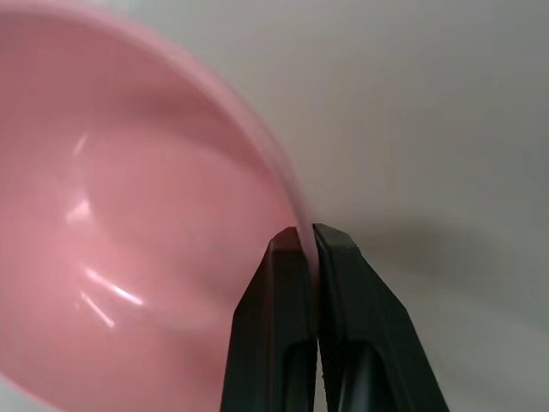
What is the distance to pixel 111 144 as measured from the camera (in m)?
0.121

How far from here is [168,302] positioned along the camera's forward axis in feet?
0.441

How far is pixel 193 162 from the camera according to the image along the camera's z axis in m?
0.115

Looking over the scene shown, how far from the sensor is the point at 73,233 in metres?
0.136

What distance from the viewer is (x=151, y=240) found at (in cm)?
13.2

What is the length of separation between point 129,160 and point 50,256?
0.181 ft

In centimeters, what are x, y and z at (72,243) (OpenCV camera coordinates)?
(-8.3, 1.5, 13.7)

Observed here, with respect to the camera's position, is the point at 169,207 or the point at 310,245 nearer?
the point at 310,245

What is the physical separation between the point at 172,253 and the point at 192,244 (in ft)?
0.033

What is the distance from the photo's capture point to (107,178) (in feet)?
0.424

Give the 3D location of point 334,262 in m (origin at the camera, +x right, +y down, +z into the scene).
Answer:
(0.013, 0.011, 0.071)

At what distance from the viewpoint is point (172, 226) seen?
5.05 inches

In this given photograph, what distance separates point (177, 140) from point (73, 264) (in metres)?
0.075

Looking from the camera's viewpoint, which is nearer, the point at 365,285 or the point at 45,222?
the point at 365,285

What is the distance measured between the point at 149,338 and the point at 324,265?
0.314ft

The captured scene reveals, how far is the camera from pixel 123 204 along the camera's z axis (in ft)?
0.431

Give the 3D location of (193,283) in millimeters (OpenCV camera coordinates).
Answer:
(-31, 29, 129)

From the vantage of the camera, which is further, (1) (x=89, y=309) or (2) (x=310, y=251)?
(1) (x=89, y=309)

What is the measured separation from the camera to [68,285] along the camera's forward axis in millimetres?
139

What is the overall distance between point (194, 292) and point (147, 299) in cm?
2.3

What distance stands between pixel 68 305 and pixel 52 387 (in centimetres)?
3.0
